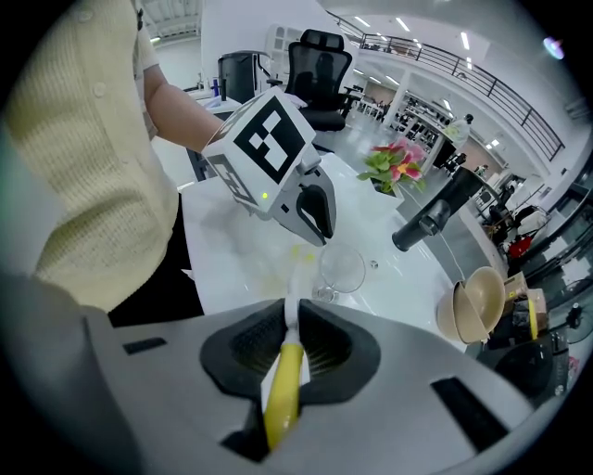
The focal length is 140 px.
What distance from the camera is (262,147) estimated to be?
0.090 metres

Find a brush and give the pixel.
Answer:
(283, 385)

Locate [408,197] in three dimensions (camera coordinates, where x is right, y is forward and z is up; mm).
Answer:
(1311, 1364, 407)

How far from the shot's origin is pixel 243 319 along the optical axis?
67 millimetres

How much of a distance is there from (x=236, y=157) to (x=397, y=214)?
33.5cm

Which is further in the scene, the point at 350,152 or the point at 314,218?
the point at 350,152

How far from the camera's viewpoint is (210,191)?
0.242 m

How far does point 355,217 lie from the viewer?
0.874 ft

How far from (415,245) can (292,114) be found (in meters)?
0.318

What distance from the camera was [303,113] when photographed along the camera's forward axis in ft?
2.529

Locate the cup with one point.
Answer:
(342,270)

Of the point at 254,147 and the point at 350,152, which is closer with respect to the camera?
the point at 254,147

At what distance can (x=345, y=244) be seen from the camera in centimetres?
23.5

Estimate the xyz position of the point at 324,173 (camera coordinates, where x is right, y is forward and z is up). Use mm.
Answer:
(38, 180, 79)

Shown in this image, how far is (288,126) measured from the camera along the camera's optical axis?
9.8 centimetres

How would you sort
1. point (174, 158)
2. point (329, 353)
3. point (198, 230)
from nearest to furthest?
1. point (329, 353)
2. point (198, 230)
3. point (174, 158)

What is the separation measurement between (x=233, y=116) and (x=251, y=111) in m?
0.037

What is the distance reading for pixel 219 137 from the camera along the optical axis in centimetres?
8.3

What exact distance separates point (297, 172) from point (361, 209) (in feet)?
0.635
